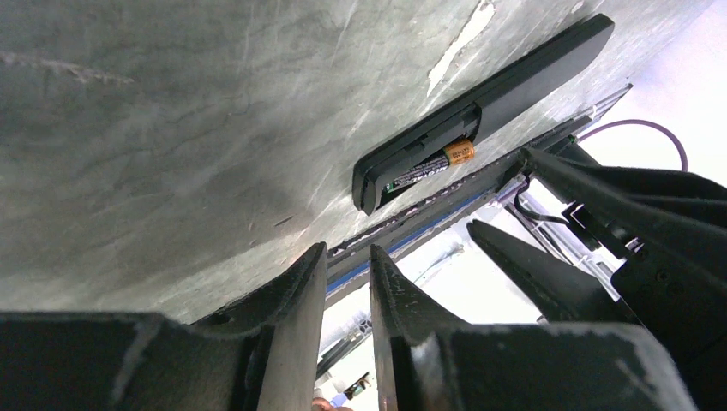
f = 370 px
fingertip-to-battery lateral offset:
right by 1.8 inches
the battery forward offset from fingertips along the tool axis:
1.4 inches
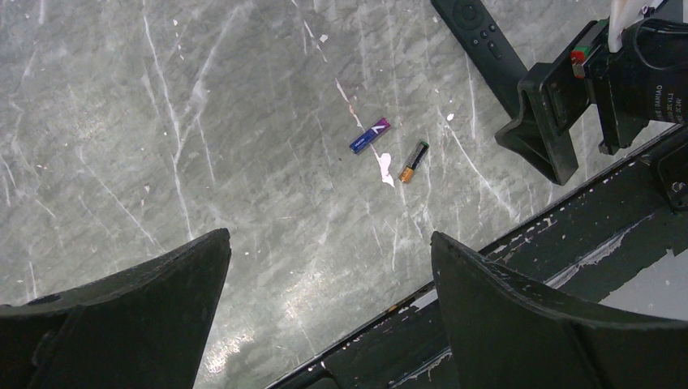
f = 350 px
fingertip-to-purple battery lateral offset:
right by 1.5 inches
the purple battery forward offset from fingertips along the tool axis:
6.8 inches
